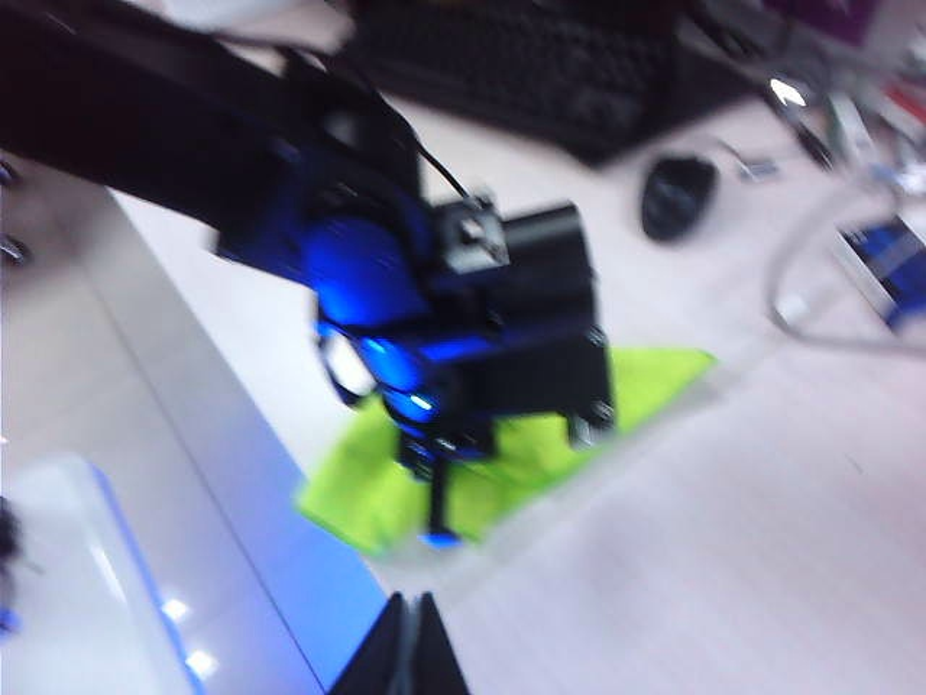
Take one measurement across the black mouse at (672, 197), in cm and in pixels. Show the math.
Actual size ~ 5.4 cm
Endpoints: (643, 188), (705, 208)
Size in pixels = sqrt((705 - 643)**2 + (208 - 188)**2) = 65 px
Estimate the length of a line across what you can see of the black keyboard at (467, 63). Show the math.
Actual size ~ 37.7 cm
Endpoints: (347, 41), (692, 104)
Size in pixels = sqrt((692 - 347)**2 + (104 - 41)**2) = 351 px
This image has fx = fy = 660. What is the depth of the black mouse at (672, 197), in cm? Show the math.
Distance = focal length * actual size / size in pixels = 660 * 5.4 / 65 = 54.8 cm
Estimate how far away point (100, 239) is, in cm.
178.7
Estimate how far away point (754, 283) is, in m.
0.535
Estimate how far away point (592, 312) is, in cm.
27.5
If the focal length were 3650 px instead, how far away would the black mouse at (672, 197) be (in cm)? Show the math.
Distance = focal length * actual size / size in pixels = 3650 * 5.4 / 65 = 303.2 cm
